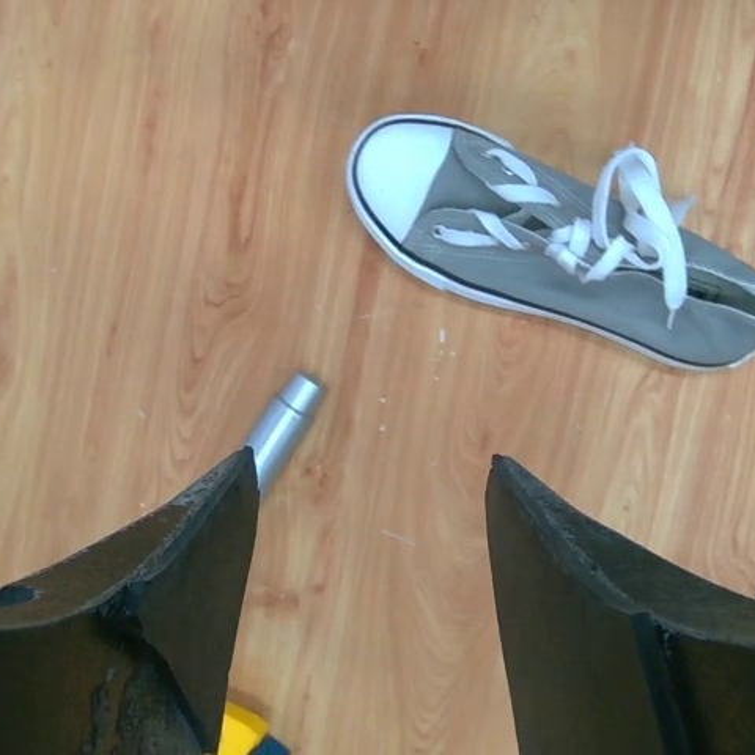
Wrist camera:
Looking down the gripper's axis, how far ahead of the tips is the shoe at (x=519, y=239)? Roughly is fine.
8 inches
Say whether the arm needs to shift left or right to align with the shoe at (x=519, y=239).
right
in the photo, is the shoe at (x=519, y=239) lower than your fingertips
no
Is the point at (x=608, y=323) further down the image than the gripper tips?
no
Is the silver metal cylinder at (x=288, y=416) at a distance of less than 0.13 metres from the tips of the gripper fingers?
no
